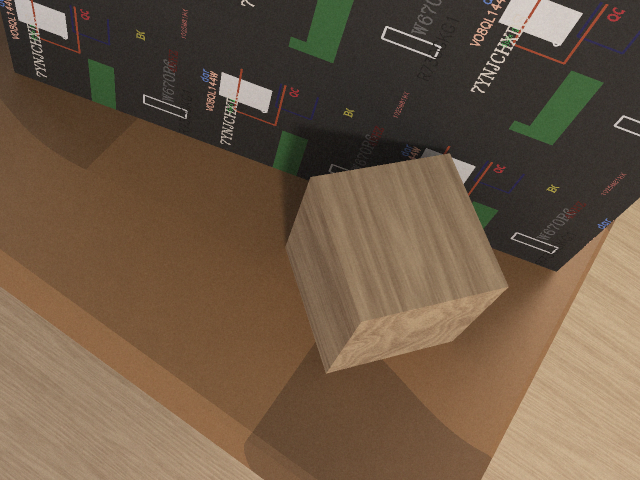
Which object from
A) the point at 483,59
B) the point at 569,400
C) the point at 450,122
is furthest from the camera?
the point at 569,400

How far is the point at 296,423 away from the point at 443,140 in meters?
0.09

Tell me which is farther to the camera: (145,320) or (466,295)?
(145,320)

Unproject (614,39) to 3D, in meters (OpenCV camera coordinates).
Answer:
(0.063, -0.043, 0.164)

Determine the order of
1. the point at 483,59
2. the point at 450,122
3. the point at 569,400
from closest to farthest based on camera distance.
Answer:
the point at 483,59 < the point at 450,122 < the point at 569,400

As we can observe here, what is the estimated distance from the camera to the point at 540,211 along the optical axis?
8.73 inches

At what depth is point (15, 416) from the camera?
0.83 meters

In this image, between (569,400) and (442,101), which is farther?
(569,400)

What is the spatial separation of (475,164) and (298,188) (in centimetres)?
5.8

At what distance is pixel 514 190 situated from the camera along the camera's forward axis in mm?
217

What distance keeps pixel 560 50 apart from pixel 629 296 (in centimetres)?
97.8

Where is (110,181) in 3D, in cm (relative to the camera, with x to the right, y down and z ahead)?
(-6.3, -1.7, 23.0)

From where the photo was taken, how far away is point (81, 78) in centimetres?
23.2

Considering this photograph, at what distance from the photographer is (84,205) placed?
0.22m

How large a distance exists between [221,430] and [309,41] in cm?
10.7

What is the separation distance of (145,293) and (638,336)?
37.77 inches

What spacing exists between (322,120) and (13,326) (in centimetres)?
76.0

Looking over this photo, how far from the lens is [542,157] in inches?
7.96

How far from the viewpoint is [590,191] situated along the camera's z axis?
0.683 feet

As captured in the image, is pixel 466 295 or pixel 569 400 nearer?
pixel 466 295

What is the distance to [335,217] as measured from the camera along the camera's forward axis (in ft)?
0.63

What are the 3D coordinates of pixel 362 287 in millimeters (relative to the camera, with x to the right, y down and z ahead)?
(10, 11, 185)

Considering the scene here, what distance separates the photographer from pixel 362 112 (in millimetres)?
208
